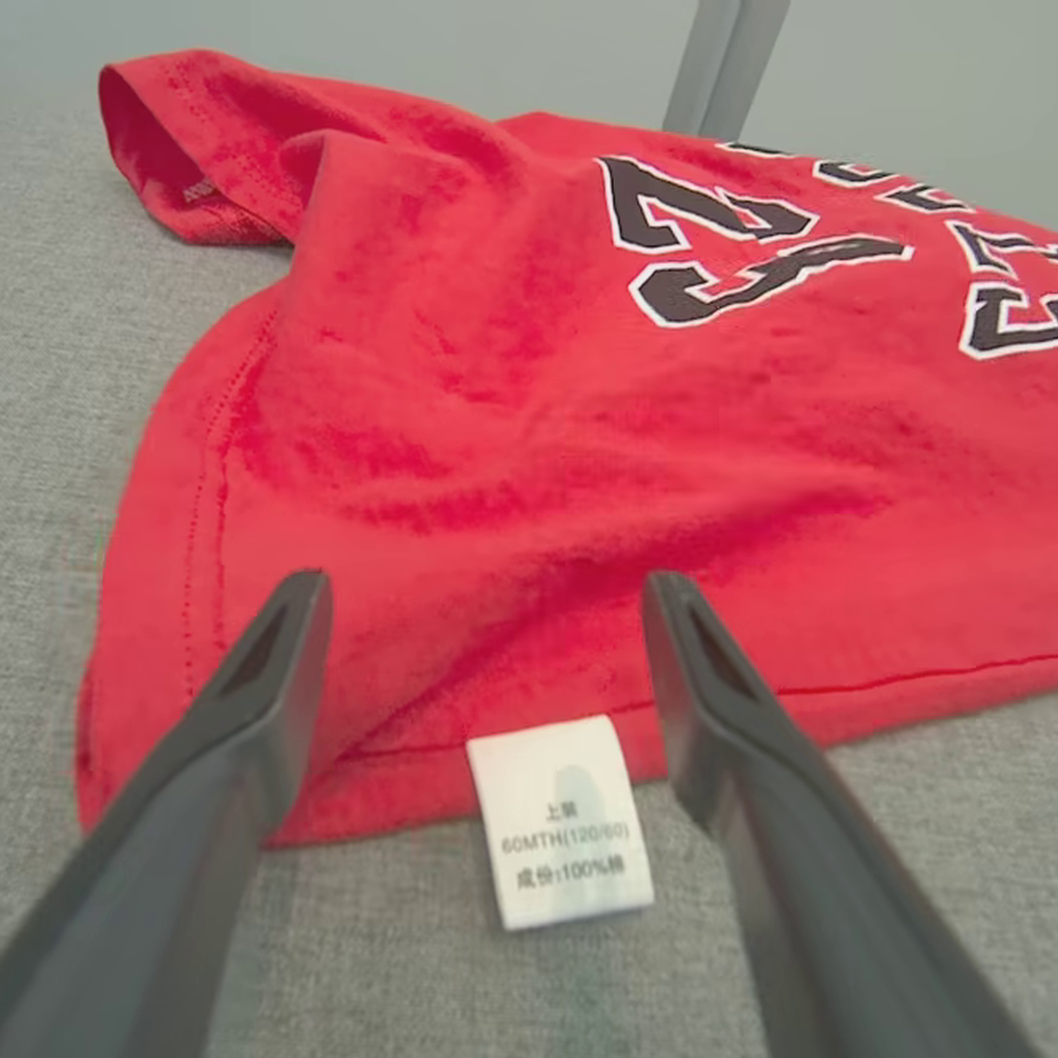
If a person has spotted the white label @ <559, 827>, is looking leftward in the picture the right advice for finding the hem @ <398, 789>?

yes

If this photo is mirrored horizontally, which side of the white label @ <559, 827> will the hem @ <398, 789> be on, left or right?

right

